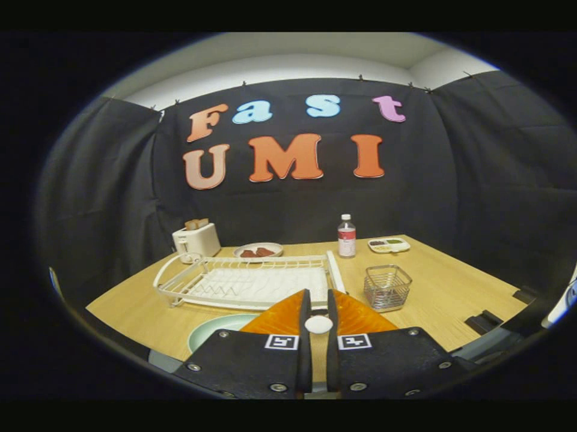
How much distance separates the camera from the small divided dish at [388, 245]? 0.702 m
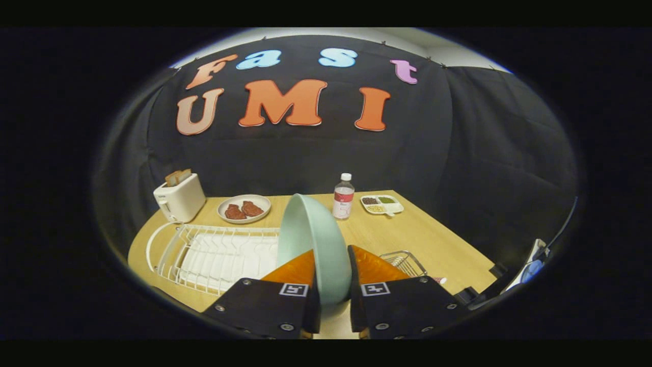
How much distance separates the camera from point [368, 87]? 0.611 m
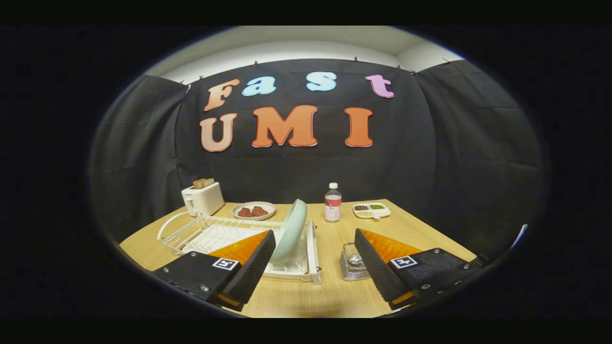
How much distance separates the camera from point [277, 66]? 0.699 m
